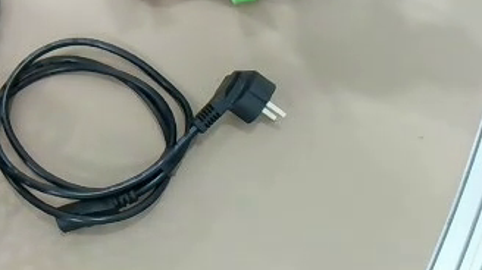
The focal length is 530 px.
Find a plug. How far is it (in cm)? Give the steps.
Pixel: (244, 93)
Edge pixels: (233, 73), (240, 118)
Apparent size = sqrt((240 - 233)^2 + (118 - 73)^2) = 46 px
True size: about 3.5 cm
Distance from the camera = focal length * true size / apparent size = 530 * 3.5 / 46 = 40.3 cm
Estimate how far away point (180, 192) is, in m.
0.402
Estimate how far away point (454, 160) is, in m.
0.407
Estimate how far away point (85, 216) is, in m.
0.377
